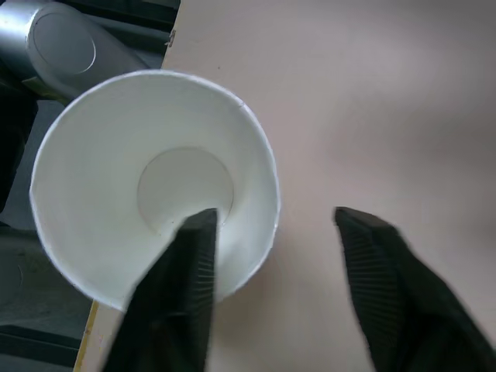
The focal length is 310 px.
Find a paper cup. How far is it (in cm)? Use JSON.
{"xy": [153, 147], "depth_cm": 14.6}
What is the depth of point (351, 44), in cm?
19.3
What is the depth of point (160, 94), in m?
0.102
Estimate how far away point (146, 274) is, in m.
0.070
